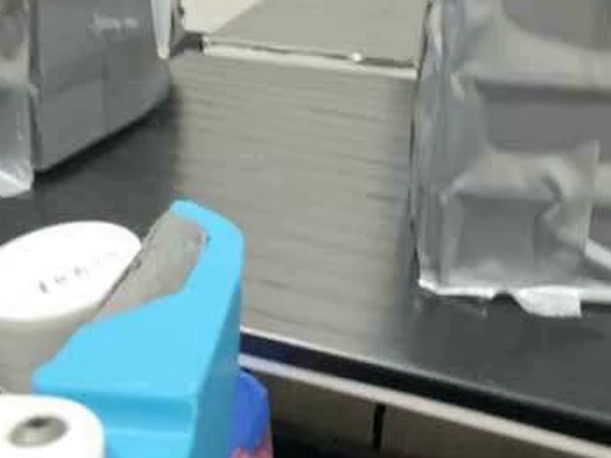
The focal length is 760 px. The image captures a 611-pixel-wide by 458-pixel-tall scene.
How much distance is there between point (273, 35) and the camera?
510 mm

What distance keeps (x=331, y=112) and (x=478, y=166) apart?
6.55 inches

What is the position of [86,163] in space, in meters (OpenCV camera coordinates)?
(-0.093, -0.028, 0.320)

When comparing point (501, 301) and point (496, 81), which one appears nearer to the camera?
point (496, 81)

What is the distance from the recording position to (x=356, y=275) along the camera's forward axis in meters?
0.253

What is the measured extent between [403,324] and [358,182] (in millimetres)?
96

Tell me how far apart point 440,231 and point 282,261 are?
0.179ft

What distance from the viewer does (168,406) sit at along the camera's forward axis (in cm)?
7.7

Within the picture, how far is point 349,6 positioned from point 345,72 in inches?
7.06

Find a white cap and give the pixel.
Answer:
(41, 292)

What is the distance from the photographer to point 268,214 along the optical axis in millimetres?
288

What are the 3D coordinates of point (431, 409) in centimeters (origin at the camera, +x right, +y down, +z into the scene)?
(3.4, 4.9, 21.4)

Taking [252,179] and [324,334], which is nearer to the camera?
[324,334]

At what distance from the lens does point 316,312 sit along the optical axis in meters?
0.235

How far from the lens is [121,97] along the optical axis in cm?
33.6

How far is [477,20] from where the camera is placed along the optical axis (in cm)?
20.6

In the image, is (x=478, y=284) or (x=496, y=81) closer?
(x=496, y=81)

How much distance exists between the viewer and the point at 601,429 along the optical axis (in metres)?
0.200
